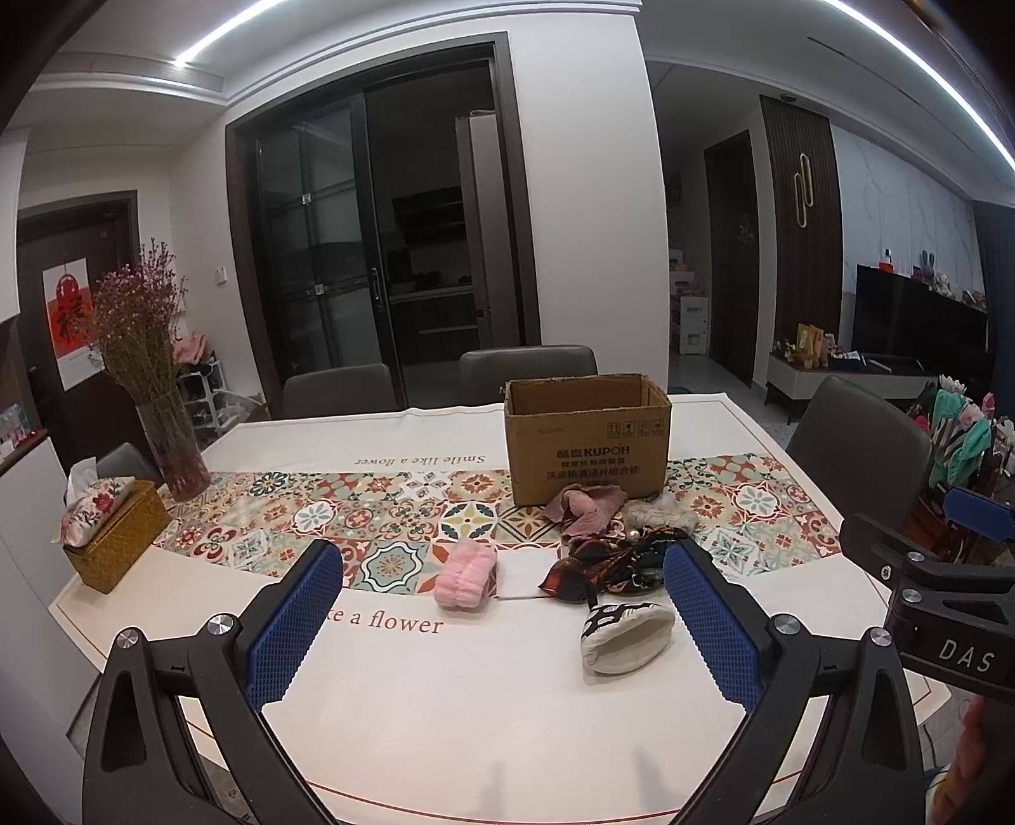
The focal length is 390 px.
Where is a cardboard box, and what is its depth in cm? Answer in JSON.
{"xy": [597, 428], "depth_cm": 52.0}
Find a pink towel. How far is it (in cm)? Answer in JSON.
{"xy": [463, 577], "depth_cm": 41.8}
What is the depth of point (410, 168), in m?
3.113
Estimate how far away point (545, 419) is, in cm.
51.9
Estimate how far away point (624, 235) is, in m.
1.466
